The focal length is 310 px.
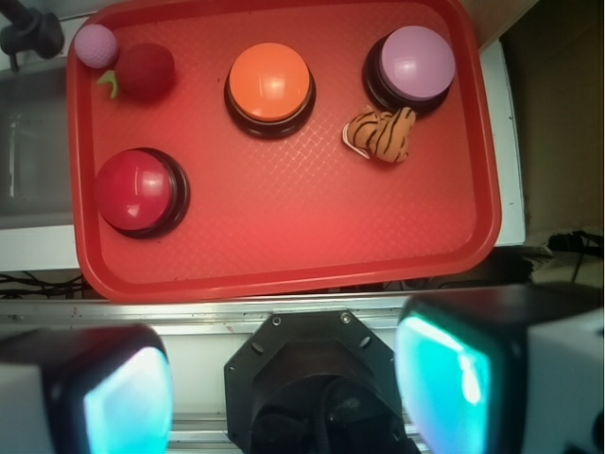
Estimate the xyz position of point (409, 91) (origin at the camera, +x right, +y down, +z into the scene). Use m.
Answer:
(0.117, -0.134, 0.290)

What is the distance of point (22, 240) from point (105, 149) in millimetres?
144

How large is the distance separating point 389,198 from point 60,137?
14.44 inches

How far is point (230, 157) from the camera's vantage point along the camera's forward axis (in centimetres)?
32.0

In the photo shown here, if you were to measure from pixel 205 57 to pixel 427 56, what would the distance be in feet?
0.737

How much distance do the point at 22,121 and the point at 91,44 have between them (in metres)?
0.133

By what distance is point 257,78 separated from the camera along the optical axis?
0.282 meters

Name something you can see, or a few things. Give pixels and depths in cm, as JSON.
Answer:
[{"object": "strawberry", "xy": [146, 73], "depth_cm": 29.0}]

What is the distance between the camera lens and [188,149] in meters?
0.319

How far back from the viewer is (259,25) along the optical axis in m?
0.325

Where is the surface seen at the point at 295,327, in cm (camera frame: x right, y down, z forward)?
(0.8, 9.1, 29.4)

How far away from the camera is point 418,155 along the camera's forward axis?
0.326 m

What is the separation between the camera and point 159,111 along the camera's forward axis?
1.044 ft

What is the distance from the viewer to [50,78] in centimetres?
32.9

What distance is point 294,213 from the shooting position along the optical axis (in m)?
0.321
